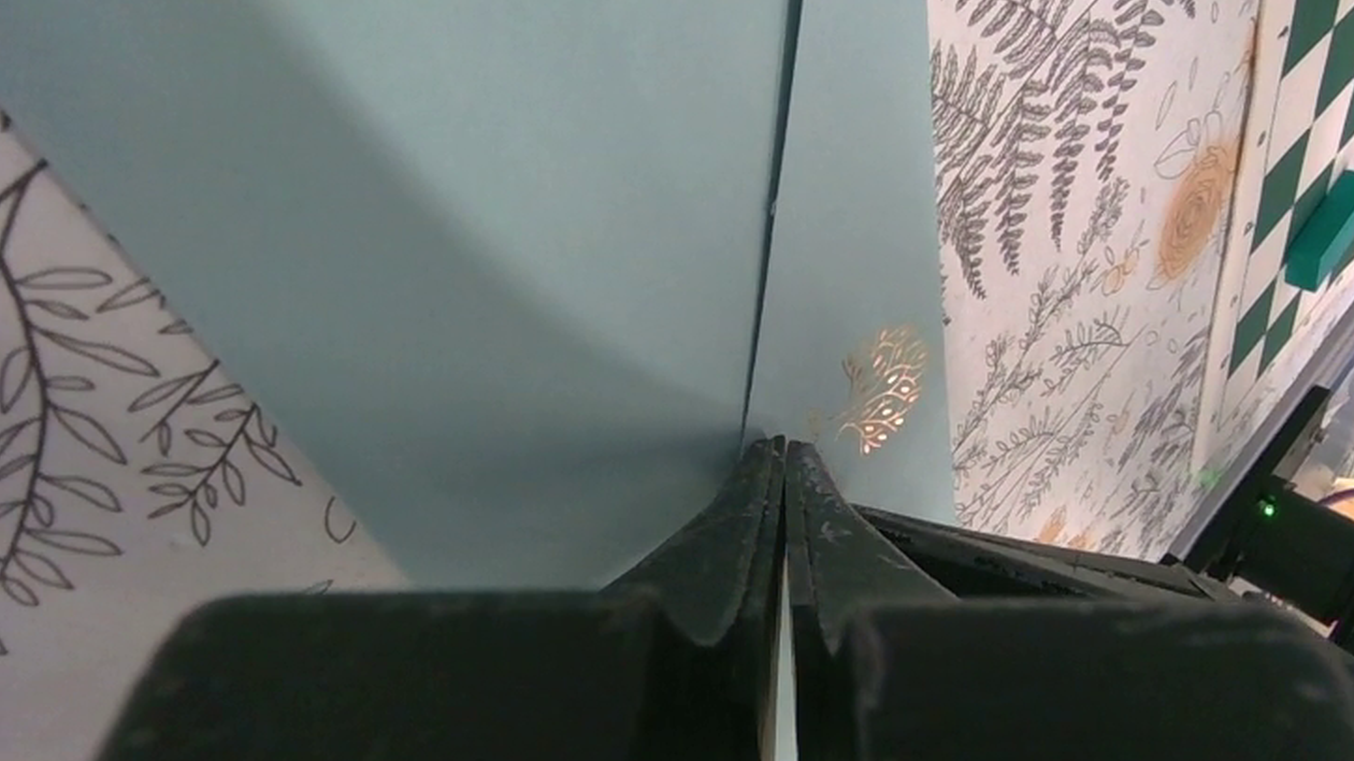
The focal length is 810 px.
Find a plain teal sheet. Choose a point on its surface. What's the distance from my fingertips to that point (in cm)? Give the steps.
Where the fingertips would meet: at (783, 458), depth ~ 14.9 cm
Plain teal sheet: at (403, 114), depth ~ 8.6 cm
Forward = object depth - fingertip depth = 8.6 - 14.9 = -6.3 cm
Right of the fingertips ~ -4.0 cm
Down from the fingertips ~ -4.5 cm
Total distance = sqrt(forward**2 + right**2 + down**2) = sqrt((-6.3)**2 + (-4.0)**2 + (-4.5)**2) = 8.7 cm
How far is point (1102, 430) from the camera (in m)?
0.278
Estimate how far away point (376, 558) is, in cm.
10.7
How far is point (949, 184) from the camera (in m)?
0.159
